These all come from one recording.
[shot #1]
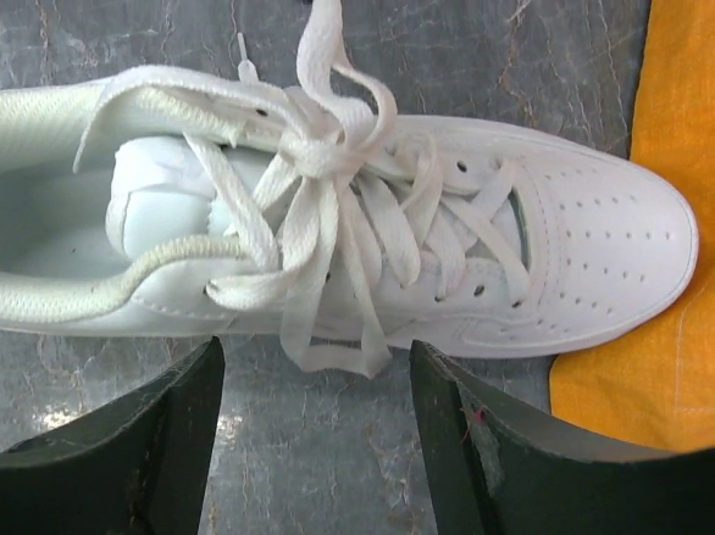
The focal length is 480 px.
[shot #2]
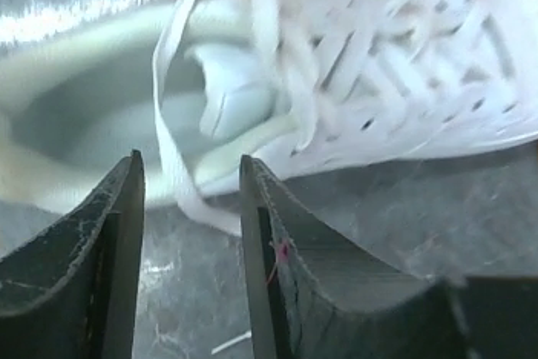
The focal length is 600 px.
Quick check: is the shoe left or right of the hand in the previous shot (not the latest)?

left

